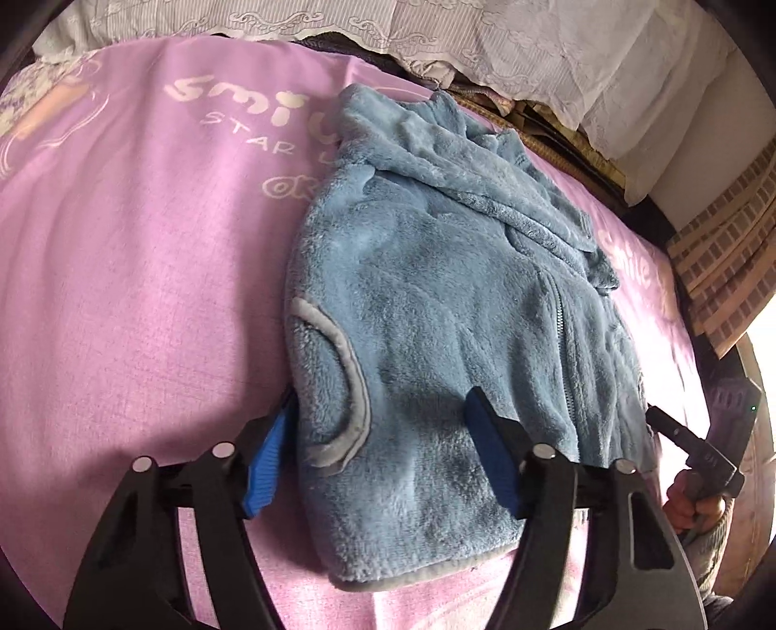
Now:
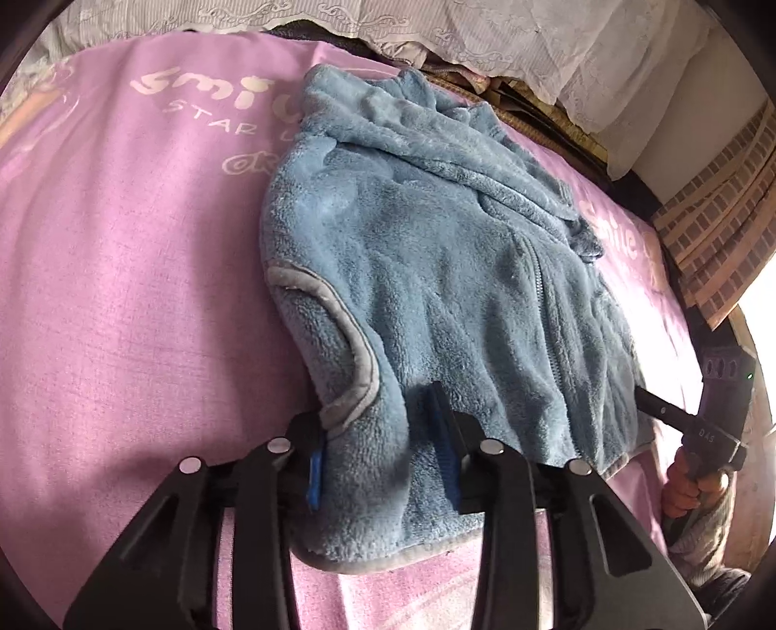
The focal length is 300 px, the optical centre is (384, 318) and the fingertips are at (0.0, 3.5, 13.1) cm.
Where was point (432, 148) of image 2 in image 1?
[466, 181]
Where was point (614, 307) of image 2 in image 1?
[626, 340]
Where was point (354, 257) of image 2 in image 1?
[389, 292]
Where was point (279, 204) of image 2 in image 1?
[318, 242]
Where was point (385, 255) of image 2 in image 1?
[423, 290]
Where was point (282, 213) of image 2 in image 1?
[320, 252]
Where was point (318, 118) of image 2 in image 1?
[359, 146]
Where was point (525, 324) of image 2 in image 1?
[545, 362]
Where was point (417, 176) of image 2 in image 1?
[449, 207]
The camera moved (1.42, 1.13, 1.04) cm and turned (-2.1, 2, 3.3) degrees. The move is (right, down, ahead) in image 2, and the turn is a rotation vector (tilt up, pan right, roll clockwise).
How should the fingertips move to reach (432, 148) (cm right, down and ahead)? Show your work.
Match in image 1: (466, 181)
Lens distortion: too large to triangulate
Estimated depth ≈ 20.6 cm
Right of the camera ≈ 3.8 cm
Down from the camera ≈ -13.3 cm
Offset = (right, down, depth) - fingertips = (3.8, -13.3, 20.6) - (0.0, 3.5, 13.1) = (3.8, -16.8, 7.5) cm
Is that point where the fingertips would close? no
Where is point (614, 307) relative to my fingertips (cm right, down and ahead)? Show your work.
Match in image 1: (626, 340)
Lens distortion: too large to triangulate
Estimated depth ≈ 23.6 cm
Right of the camera ≈ 23.1 cm
Down from the camera ≈ -1.1 cm
Offset = (right, down, depth) - fingertips = (23.1, -1.1, 23.6) - (0.0, 3.5, 13.1) = (23.1, -4.6, 10.5) cm
Is that point where the fingertips would close? no
